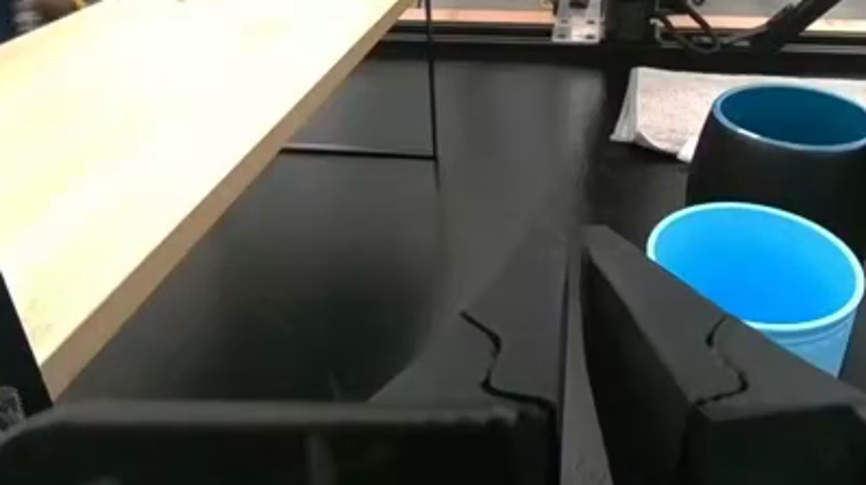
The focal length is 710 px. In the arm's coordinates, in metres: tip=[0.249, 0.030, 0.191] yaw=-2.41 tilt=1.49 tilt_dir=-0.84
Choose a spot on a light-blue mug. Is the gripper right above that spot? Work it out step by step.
Light-blue mug: at (758, 275)
Spot straight below the gripper: below the image
Gap right in the image ≈ 0.106 m
Gap up in the image ≈ 0.186 m
Image right, in the arm's axes = (cos(yaw), sin(yaw)) = (cos(-2.41), sin(-2.41)) = (-0.744, -0.668)
Image up, in the arm's axes = (-sin(yaw), cos(yaw)) = (0.668, -0.744)
Move = gap right * image right + gap up * image up = 0.106 * (-0.744, -0.668) + 0.186 * (0.668, -0.744) = (0.045, -0.209) m
Goal = tip + move = (0.249, 0.030) + (0.045, -0.209) = (0.294, -0.179) m
Distance to move = sqrt(0.045^2 + (-0.209)^2) = 0.214 m
Lined up (within 0.02 m)? 0.214 >= 0.02, so no
